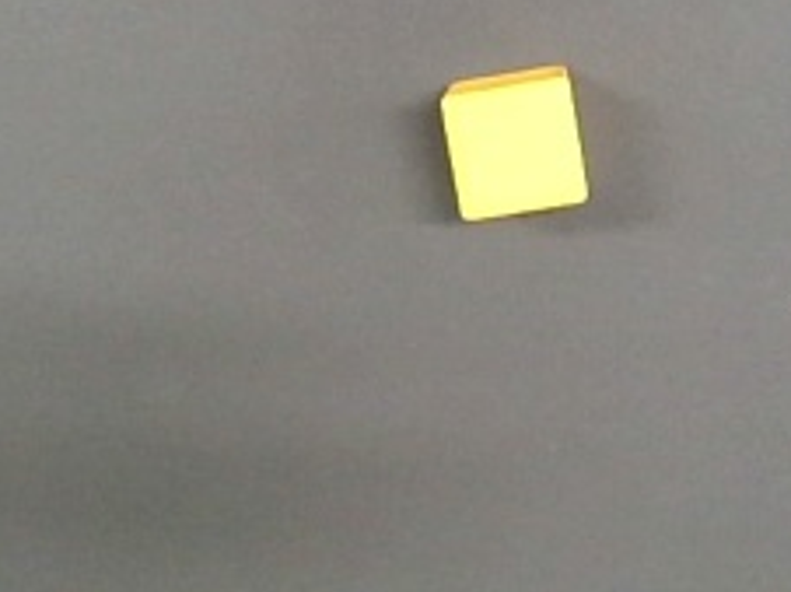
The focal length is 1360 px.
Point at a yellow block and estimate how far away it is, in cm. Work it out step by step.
Position in the image: (509, 124)
Edge pixels: (502, 74), (525, 212)
Apparent size = sqrt((525 - 502)**2 + (212 - 74)**2) = 140 px
Real size ~ 5.4 cm
Distance from the camera = focal length * real size / apparent size = 1360 * 5.4 / 140 = 52.5 cm
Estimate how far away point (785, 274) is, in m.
0.581
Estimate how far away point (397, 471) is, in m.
0.605
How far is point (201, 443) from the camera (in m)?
0.607
